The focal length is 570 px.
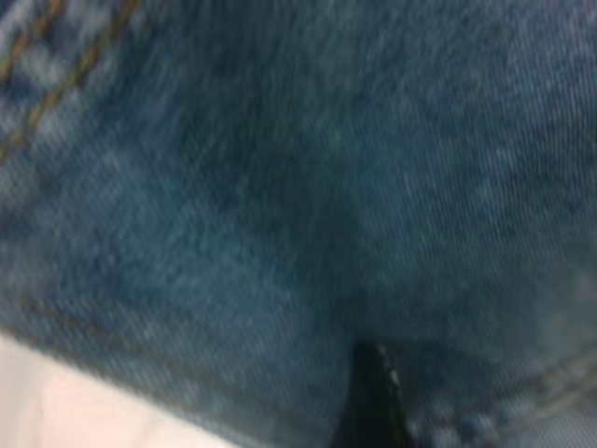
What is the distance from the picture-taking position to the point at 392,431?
88 millimetres

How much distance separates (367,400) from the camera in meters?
0.10

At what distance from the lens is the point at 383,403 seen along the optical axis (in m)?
0.10
